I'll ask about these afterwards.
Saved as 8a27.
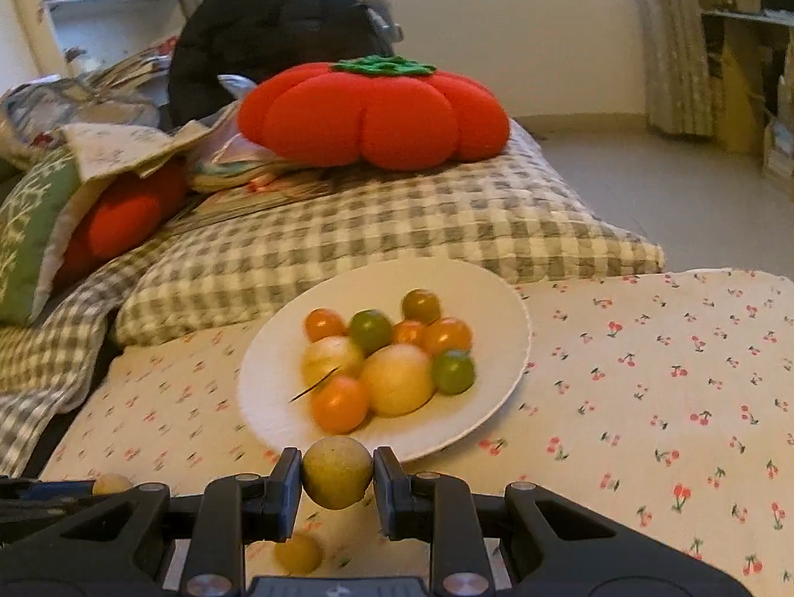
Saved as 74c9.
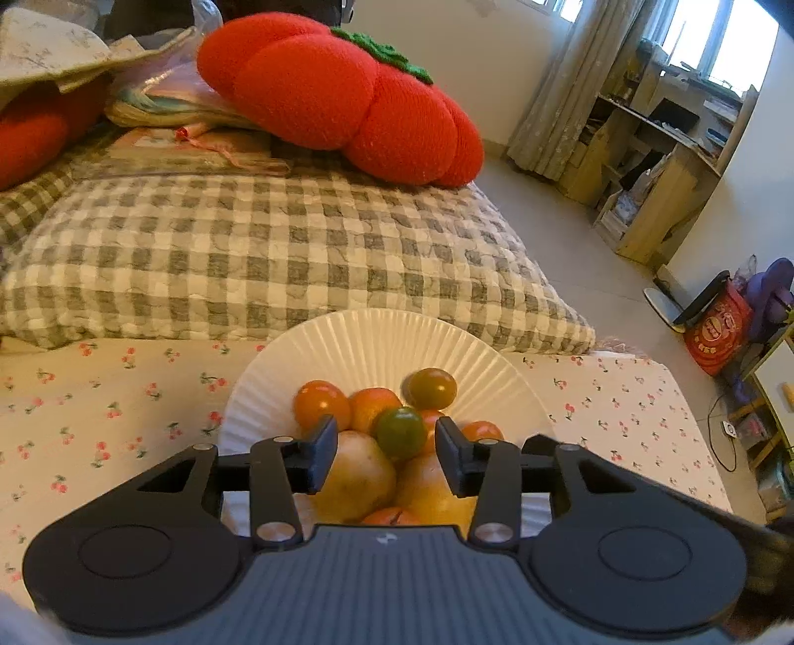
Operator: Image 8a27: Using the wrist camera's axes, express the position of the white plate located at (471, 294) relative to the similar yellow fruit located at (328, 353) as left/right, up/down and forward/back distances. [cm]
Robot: 10.9 centimeters right; 4.6 centimeters up; 2.2 centimeters forward
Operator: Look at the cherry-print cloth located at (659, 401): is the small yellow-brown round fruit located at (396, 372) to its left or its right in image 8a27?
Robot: left
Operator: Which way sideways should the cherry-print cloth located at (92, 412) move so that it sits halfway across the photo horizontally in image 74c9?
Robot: right
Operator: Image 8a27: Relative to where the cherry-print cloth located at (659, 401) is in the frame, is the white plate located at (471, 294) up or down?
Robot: up
